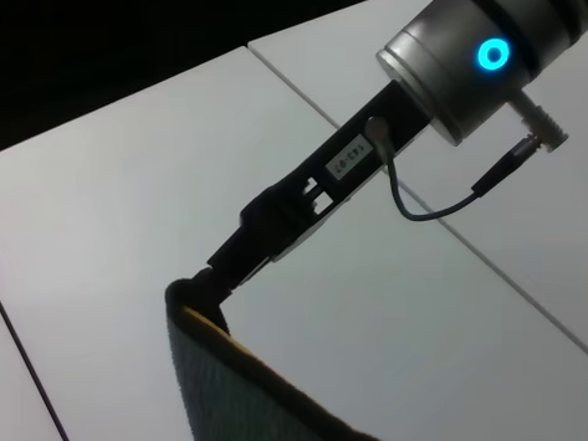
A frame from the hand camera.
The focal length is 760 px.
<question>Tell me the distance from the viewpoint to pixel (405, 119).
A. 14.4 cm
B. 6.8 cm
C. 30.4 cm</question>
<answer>C. 30.4 cm</answer>
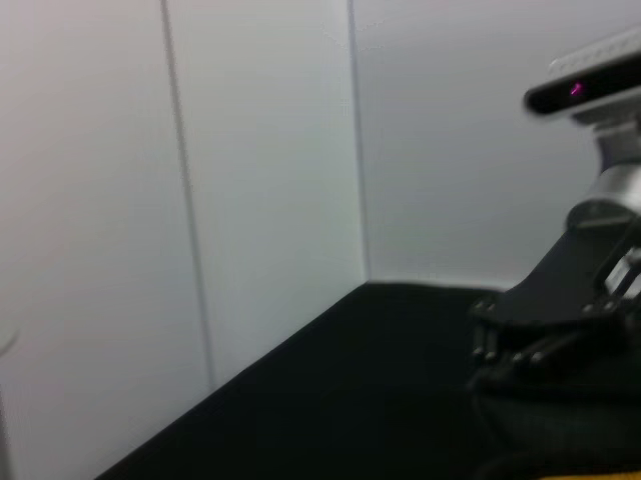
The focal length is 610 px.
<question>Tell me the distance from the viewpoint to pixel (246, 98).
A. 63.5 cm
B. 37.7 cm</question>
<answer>A. 63.5 cm</answer>
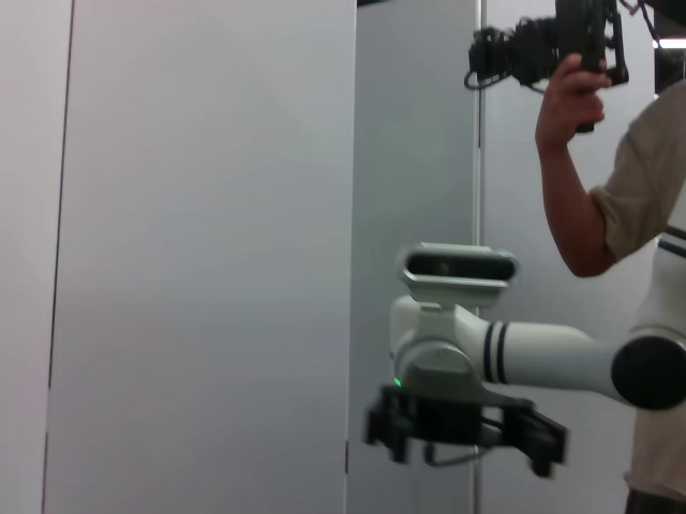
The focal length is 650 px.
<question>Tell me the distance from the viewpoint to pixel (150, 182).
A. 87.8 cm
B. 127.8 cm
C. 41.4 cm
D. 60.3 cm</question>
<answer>A. 87.8 cm</answer>
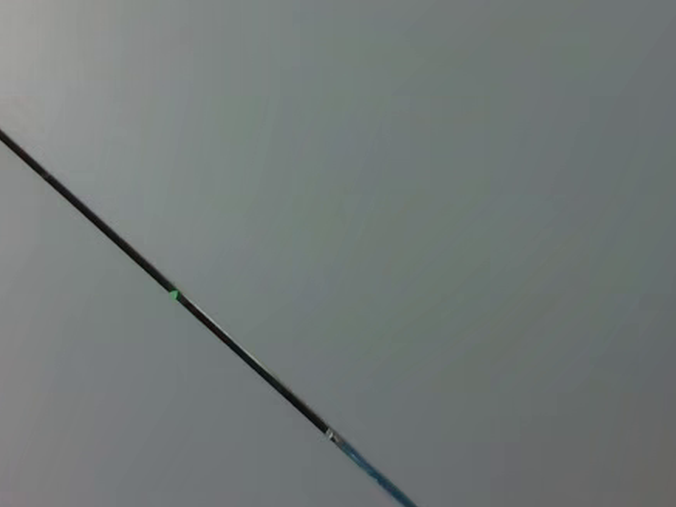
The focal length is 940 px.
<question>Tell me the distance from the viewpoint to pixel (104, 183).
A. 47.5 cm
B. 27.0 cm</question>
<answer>A. 47.5 cm</answer>
